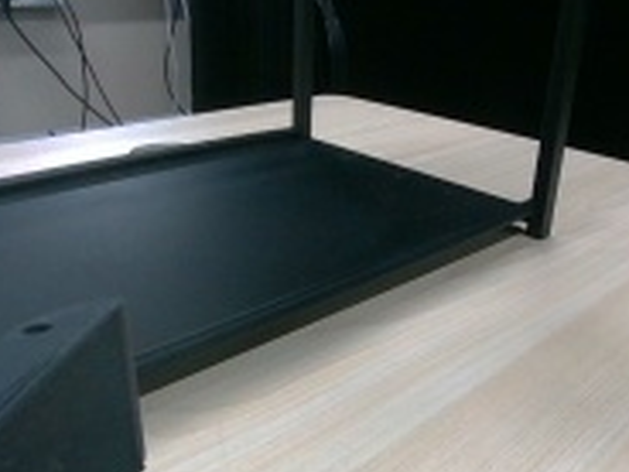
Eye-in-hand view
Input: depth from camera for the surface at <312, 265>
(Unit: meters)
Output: 0.338 m.
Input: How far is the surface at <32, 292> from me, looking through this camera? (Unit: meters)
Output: 0.323 m.
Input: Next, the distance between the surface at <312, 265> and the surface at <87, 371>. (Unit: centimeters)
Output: 25.6 cm.
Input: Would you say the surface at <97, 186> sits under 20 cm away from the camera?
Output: No.
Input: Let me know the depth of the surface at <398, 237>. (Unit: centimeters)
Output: 36.7 cm.
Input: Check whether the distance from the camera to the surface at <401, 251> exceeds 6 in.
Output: Yes.
